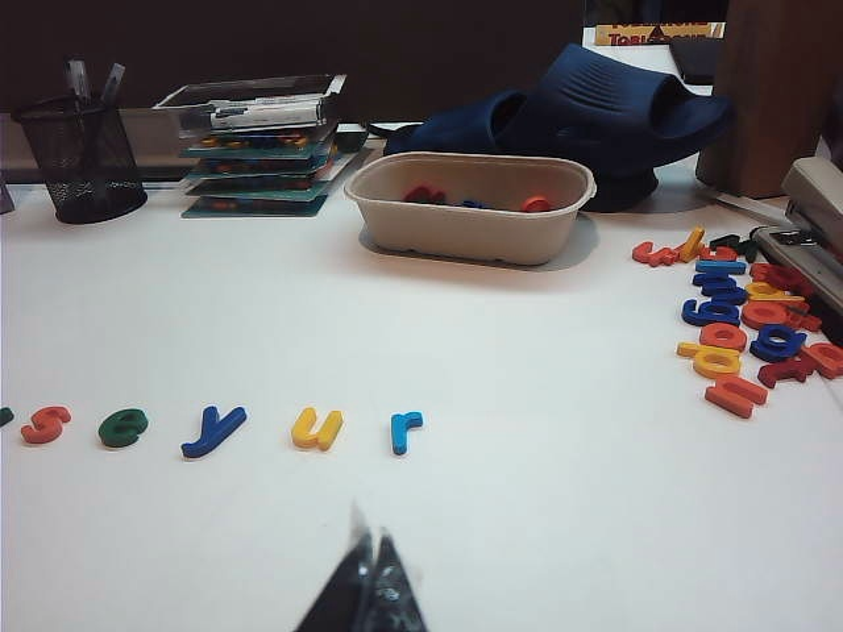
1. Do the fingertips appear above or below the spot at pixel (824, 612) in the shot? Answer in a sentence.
The fingertips appear above the spot at pixel (824, 612) in the shot.
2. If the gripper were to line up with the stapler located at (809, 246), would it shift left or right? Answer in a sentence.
Measured against the claw, the stapler located at (809, 246) lies right.
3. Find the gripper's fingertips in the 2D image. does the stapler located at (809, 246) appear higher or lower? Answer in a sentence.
In the 2D image, the stapler located at (809, 246) appears higher than the gripper's fingertips.
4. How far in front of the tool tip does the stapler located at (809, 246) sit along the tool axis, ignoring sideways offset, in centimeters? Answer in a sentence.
The along-axis distance from the fingertips to the stapler located at (809, 246) works out to 32.2 cm.
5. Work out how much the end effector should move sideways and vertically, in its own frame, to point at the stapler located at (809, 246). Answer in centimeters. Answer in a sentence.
It's 26.5 cm to the right and 9.6 cm down in the gripper's frame.
